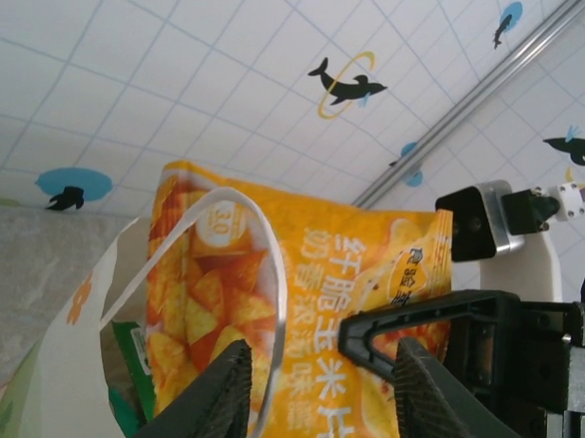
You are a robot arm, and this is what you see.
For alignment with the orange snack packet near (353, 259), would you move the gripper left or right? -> right
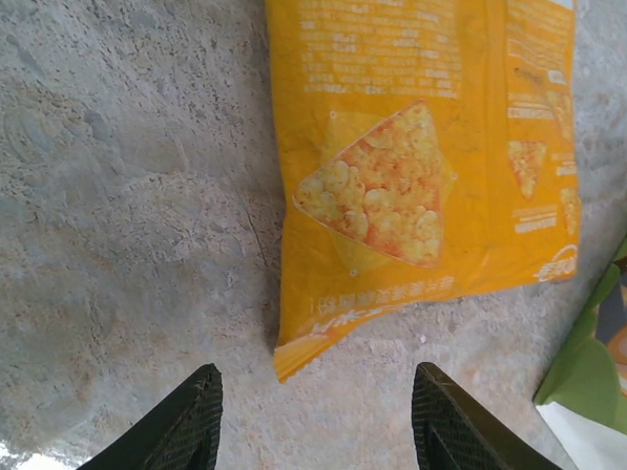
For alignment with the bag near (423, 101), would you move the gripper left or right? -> right
